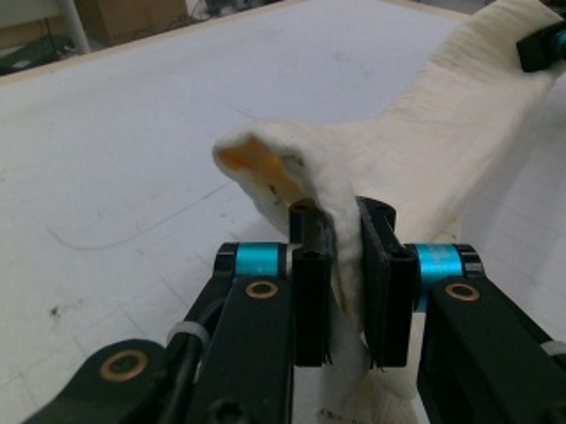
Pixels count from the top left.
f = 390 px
### how far pixel (234, 198) from pixel (2, 299)
(Unit: cm) A rough figure will do. Number only.
11

### Which of pixel (425, 27) or pixel (2, 299) is the shorter distance from the camera?
pixel (2, 299)

### Which sits closer to the camera, pixel (504, 251) or pixel (32, 41), in this frame?
pixel (504, 251)

### What's the depth to pixel (161, 246) in cm? A rough figure will do. Number only.
19

